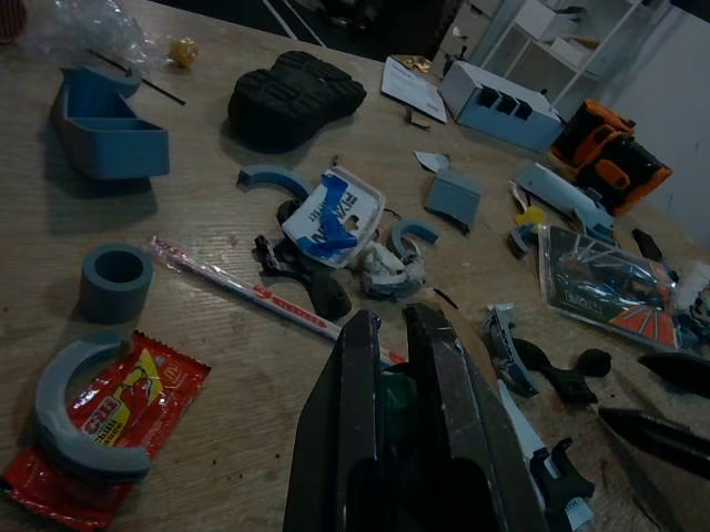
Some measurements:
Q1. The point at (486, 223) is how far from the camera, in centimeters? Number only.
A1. 44.0

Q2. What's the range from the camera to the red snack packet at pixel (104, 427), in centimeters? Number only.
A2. 17.2

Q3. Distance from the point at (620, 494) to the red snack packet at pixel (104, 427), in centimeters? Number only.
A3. 28.0

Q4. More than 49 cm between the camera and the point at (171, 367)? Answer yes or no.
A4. no

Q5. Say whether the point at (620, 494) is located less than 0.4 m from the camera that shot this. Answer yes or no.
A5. yes

